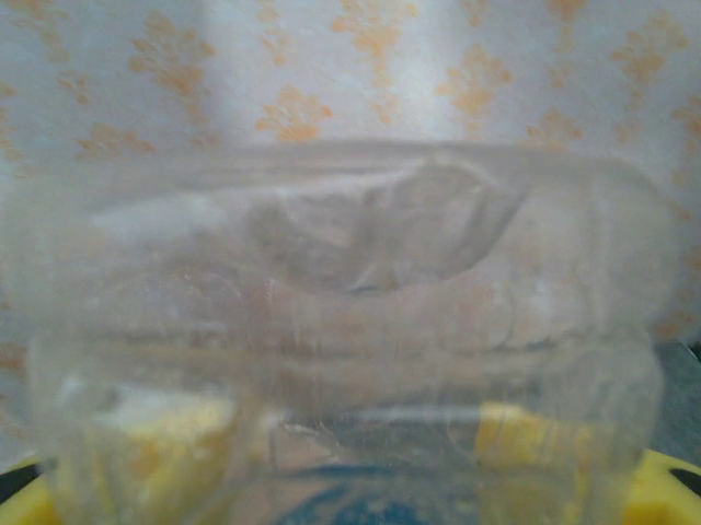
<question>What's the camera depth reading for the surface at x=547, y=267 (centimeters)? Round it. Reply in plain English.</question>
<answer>The depth of the surface at x=547, y=267 is 38 centimeters.</answer>
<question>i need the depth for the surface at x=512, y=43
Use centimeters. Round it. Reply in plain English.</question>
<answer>The distance from the camera to the surface at x=512, y=43 comes out to 32 centimeters.</answer>
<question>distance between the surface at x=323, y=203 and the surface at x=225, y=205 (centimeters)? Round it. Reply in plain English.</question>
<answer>In the real scene, the surface at x=323, y=203 and the surface at x=225, y=205 are separated by 8 centimeters, point to point.</answer>
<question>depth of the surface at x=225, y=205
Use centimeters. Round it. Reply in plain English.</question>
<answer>The surface at x=225, y=205 is at a depth of 34 centimeters.</answer>
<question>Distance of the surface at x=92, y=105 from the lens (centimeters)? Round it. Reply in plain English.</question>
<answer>The distance from the camera to the surface at x=92, y=105 is 31 centimeters.</answer>
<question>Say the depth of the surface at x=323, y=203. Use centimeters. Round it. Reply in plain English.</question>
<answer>The surface at x=323, y=203 sits 33 centimeters from the camera.</answer>
